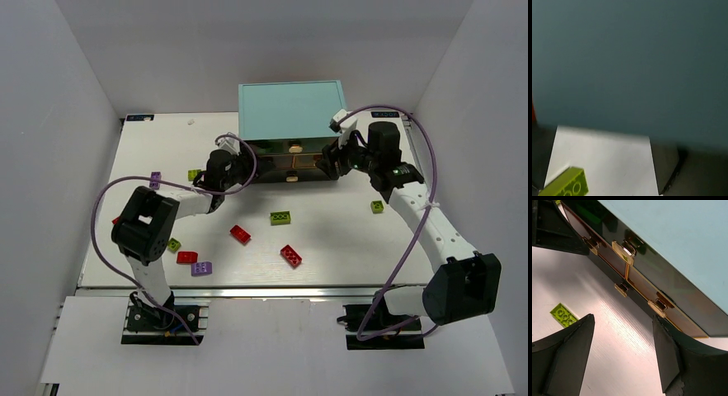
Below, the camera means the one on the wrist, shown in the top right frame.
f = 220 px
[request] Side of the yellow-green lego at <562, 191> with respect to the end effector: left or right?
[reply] left
